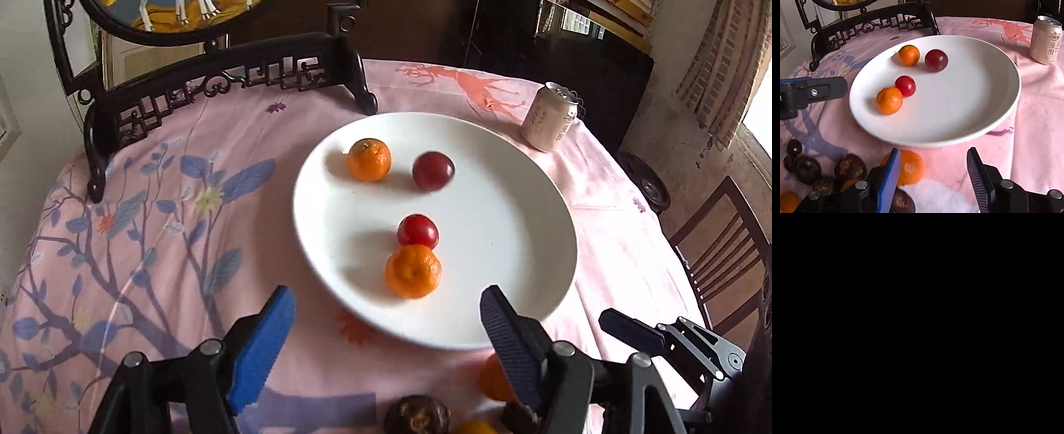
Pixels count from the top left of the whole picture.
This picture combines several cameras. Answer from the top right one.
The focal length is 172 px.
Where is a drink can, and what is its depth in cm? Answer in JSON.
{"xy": [1046, 42], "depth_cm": 25.7}
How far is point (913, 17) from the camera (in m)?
0.427
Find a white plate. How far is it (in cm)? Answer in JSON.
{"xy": [974, 105], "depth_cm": 22.8}
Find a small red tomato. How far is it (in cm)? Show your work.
Position in the image: (906, 86)
Opposite edges: (899, 76), (913, 94)
Size in the image = sqrt((913 - 899)**2 + (94 - 76)**2) = 23 px
True size ~ 3.2 cm
Depth = focal length * true size / size in the image = 172 * 3.2 / 23 = 23.9 cm
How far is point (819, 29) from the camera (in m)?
0.388
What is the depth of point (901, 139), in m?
0.192
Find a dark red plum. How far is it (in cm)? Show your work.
Position in the image: (936, 61)
Opposite edges: (932, 49), (940, 71)
Size in the image = sqrt((940 - 932)**2 + (71 - 49)**2) = 23 px
True size ~ 3.6 cm
Depth = focal length * true size / size in the image = 172 * 3.6 / 23 = 26.9 cm
